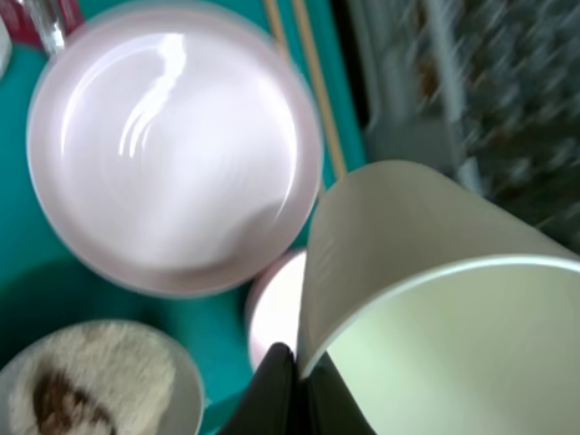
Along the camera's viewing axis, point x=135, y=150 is 26.7 cm out.
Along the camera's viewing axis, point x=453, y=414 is 12.4 cm out.
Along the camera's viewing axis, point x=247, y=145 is 29.7 cm out.
